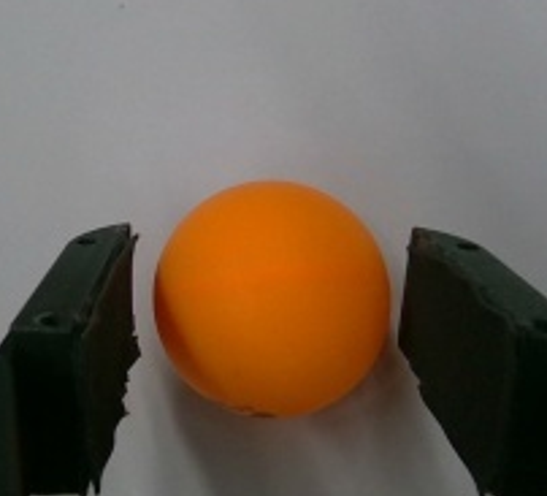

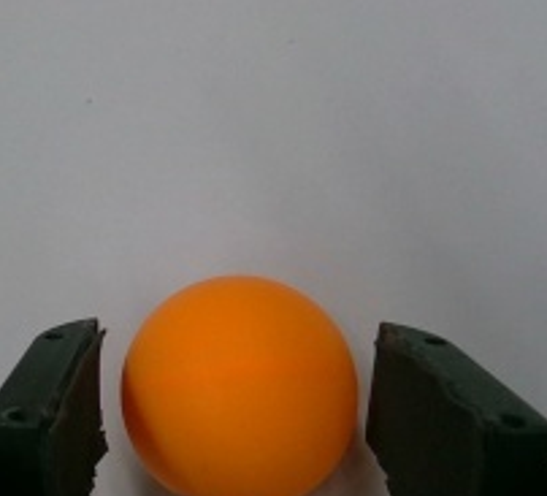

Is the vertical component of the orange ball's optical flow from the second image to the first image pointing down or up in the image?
up
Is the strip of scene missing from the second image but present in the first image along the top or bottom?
bottom
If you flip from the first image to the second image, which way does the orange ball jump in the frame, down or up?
down
